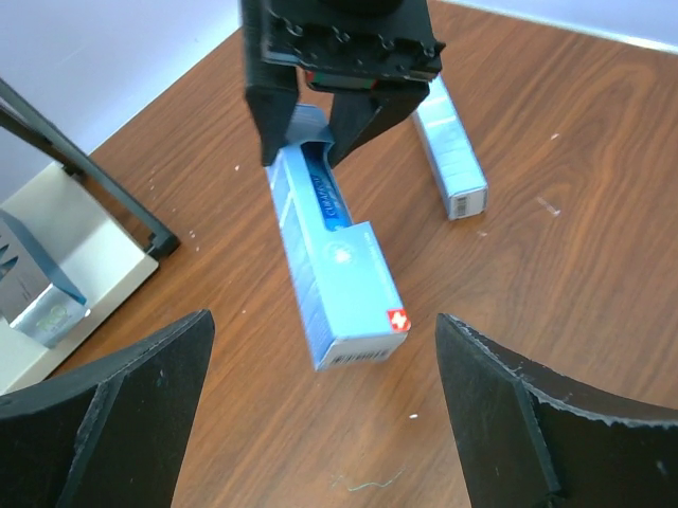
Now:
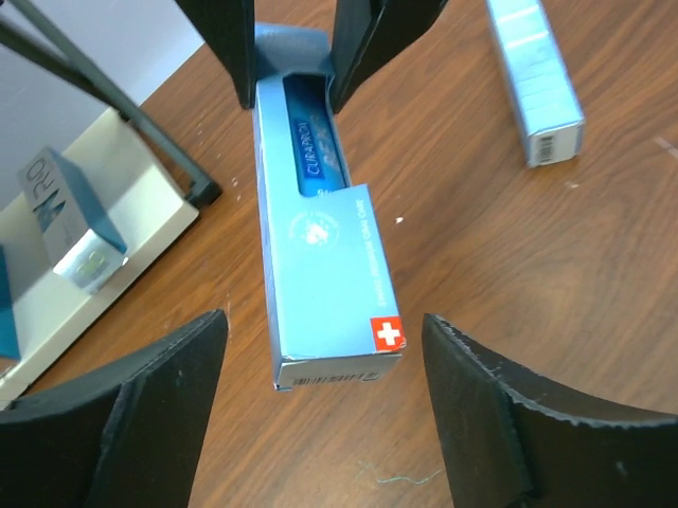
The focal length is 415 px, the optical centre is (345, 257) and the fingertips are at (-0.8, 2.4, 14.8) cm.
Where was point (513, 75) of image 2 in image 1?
[433, 149]
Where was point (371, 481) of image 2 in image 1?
[343, 490]
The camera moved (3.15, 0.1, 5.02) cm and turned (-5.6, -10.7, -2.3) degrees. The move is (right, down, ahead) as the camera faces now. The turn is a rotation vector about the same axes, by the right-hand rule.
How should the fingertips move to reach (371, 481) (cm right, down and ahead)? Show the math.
Same point in image 1: (343, 490)
Lens distortion: small
Without the rotation = (343, 490) rotated by (5.6, 10.7, 2.3) degrees = (411, 443)
Parallax in x = 411 - 371 = 40 px
Pixels from centre = 411 - 345 = 66 px
Depth = (focal length * move right - pixels from centre * move ahead) / parallax = (415 * 3.15 - 66 * 5.02) / 40 = (1307.25 - 331.32) / 40 = 975.93 / 40 = 24.4 cm
Right of the camera: about 1.5 cm
Down from the camera: about 13.3 cm
From the fingertips = (right, down, depth) - fingertips = (1.5, 13.3, 24.4) - (-0.8, 2.4, 14.8) = (2.3, 10.9, 9.6) cm
If I closed now, would that point be between the fingertips? no
